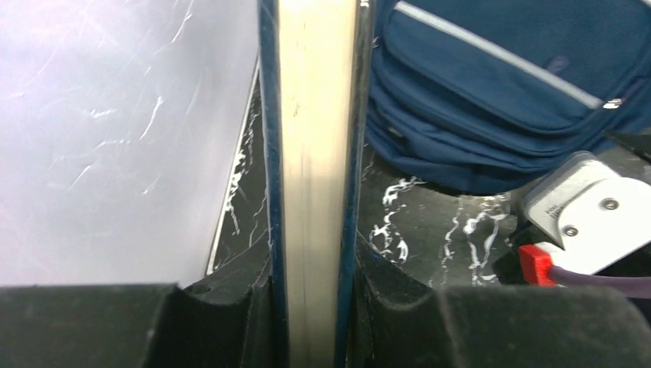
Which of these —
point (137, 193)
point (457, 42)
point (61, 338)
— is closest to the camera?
point (61, 338)

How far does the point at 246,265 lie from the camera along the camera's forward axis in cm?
9.1

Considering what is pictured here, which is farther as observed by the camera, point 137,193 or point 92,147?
point 137,193

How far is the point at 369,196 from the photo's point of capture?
45.8cm

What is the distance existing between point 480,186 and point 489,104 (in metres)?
0.101

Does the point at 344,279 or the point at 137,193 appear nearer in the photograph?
the point at 344,279

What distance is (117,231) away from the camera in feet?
1.302

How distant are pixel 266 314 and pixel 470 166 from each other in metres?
0.345

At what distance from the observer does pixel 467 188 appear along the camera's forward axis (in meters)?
0.392

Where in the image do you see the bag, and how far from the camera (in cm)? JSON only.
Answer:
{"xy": [500, 92], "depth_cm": 33.6}

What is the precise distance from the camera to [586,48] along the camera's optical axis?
0.318 m

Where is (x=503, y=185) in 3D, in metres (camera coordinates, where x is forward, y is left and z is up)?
(0.386, -0.216, 0.003)

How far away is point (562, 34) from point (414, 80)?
145mm

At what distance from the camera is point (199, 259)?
1.805 ft

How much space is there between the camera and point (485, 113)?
0.344m

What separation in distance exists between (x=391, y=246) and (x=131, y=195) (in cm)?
33.7

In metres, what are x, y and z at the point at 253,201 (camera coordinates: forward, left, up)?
(0.513, 0.102, -0.021)

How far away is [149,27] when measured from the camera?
0.384 metres

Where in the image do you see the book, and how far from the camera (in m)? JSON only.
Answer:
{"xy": [312, 153], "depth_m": 0.070}
